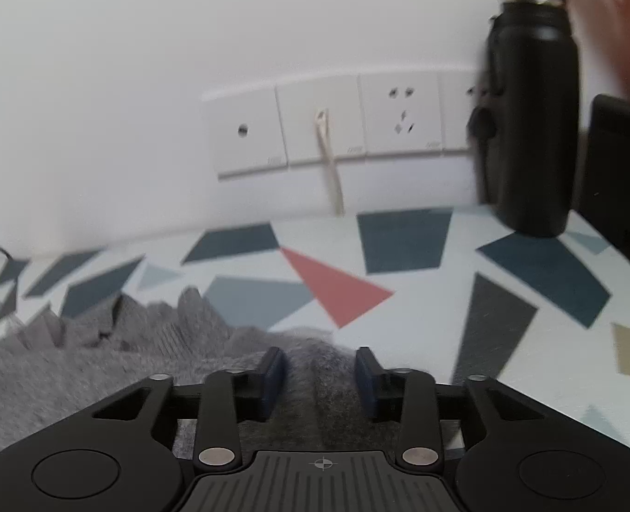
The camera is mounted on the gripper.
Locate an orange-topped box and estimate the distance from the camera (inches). Not in view.
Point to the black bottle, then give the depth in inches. (534, 107), 9.3 in
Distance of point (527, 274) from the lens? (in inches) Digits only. 9.6
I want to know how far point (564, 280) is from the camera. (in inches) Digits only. 9.0
